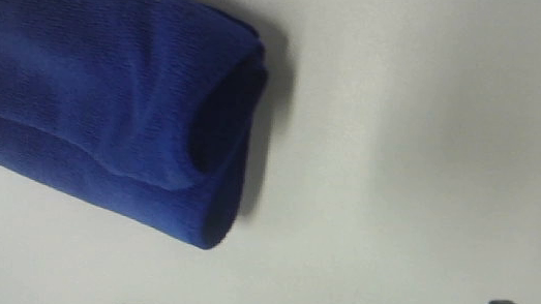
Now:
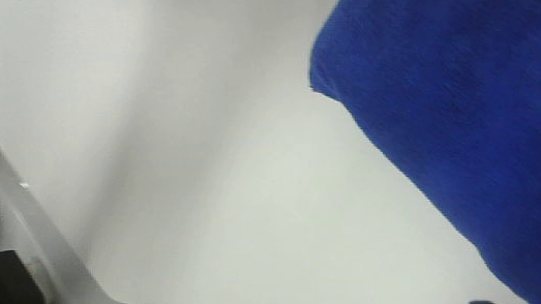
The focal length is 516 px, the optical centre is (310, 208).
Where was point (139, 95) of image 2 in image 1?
out of view
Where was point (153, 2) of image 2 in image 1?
out of view
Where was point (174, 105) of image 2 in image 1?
out of view
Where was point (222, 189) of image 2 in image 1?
out of view
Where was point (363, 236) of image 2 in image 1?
[42, 257]
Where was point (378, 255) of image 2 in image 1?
[61, 270]
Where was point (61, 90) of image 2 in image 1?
out of view
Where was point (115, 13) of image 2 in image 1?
out of view
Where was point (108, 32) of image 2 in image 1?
out of view
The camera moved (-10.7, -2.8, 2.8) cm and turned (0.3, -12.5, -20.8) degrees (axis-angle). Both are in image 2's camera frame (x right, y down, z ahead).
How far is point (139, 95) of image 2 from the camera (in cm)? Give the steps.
Same point in image 1: out of view, so can't triangulate
Estimated depth ≈ 38.1 cm
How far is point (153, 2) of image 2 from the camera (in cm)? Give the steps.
Same point in image 1: out of view, so can't triangulate
Estimated depth ≈ 35.4 cm
